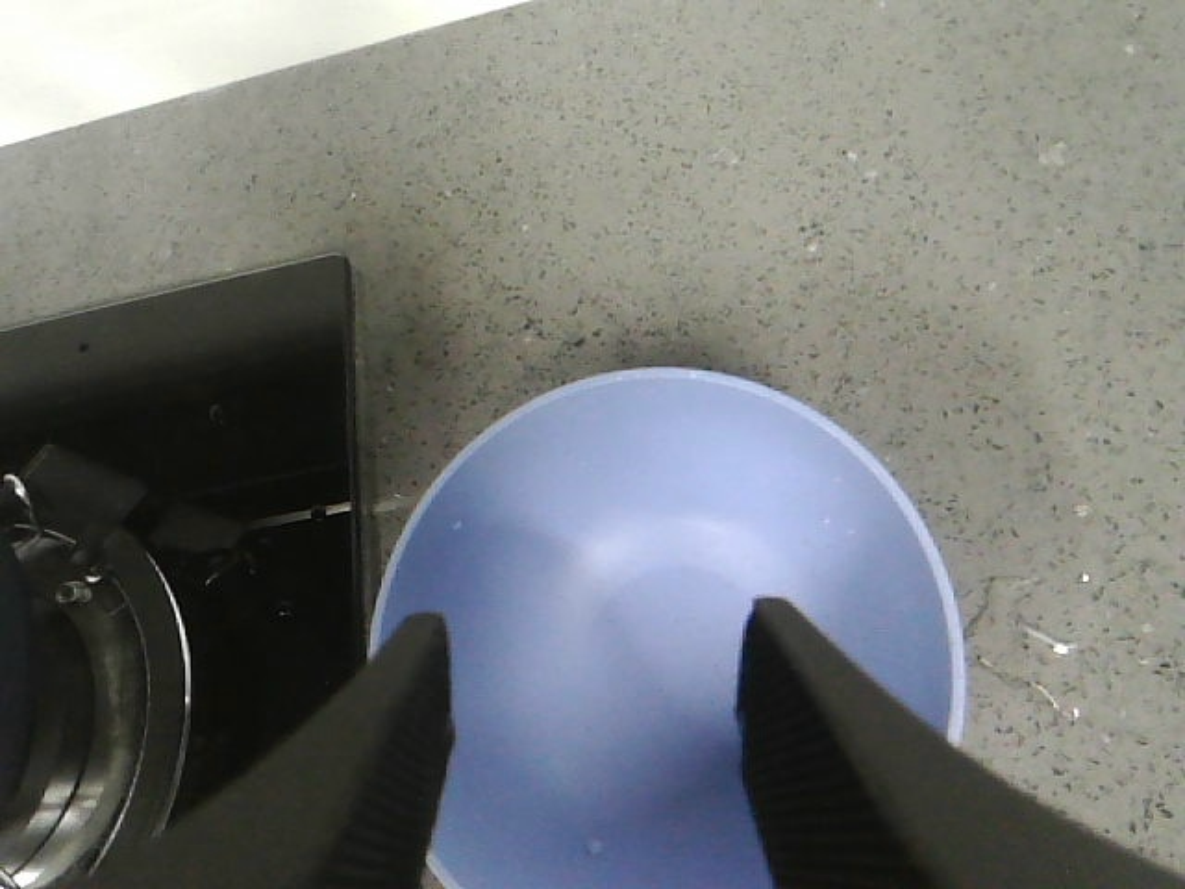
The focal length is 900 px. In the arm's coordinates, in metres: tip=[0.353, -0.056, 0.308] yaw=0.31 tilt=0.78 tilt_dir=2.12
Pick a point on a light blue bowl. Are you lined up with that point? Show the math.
Light blue bowl: at (595, 550)
Where the gripper would land, going straight down: (741, 745)
Gap right in the picture ≈ -0.043 m
Gap up in the picture ≈ 0.062 m
Picture right, in the arm's axes = (cos(yaw), sin(yaw)) = (cos(0.31), sin(0.31)) = (0.952, 0.305)
Picture up, in the arm's axes = (-sin(yaw), cos(yaw)) = (-0.305, 0.952)
Move = gap right × picture right + gap up × picture up = -0.043 × (0.952, 0.305) + 0.062 × (-0.305, 0.952) = (-0.060, 0.046) m
Goal = tip + move = (0.353, -0.056) + (-0.060, 0.046) = (0.293, -0.010) m
Distance to move = √((-0.060)² + 0.046²) = 0.076 m
Lined up (within 0.02 m)? 0.076 ≥ 0.02, so no
